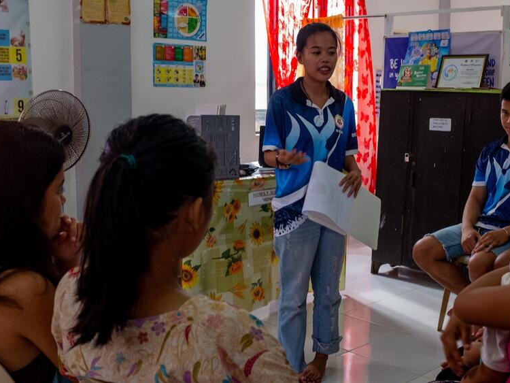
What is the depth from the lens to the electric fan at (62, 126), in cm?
259.4
